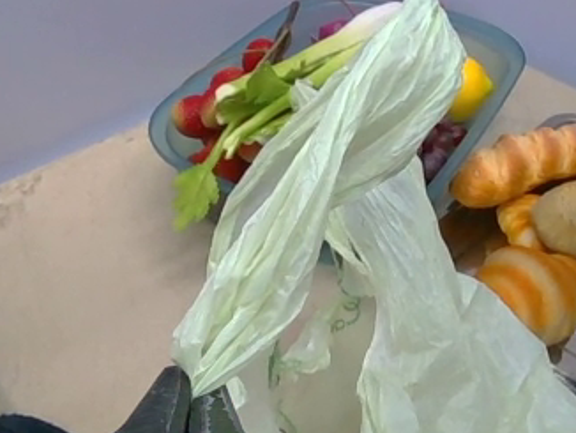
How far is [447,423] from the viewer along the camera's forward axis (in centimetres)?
35.3

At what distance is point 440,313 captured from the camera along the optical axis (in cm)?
34.0

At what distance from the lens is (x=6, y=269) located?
55.2 centimetres

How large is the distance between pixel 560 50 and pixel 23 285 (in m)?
0.658

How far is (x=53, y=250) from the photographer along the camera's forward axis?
1.873ft

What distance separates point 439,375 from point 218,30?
497 millimetres

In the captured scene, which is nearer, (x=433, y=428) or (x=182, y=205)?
(x=433, y=428)

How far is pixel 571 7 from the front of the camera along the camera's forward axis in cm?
81.6

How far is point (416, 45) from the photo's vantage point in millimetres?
151

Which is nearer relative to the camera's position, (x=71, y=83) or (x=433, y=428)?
(x=433, y=428)

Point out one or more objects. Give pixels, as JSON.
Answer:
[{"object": "mouth gapes", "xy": [313, 393]}]

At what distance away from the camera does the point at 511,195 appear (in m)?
0.586

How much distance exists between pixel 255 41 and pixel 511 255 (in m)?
0.281

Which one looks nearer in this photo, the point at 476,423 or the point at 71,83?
the point at 476,423

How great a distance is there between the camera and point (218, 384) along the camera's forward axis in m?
0.129

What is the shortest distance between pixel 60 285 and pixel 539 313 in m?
0.362

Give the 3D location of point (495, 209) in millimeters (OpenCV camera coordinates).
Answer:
(183, -5, 630)

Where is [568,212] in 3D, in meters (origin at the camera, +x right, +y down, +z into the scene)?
(0.211, -0.001, 0.540)
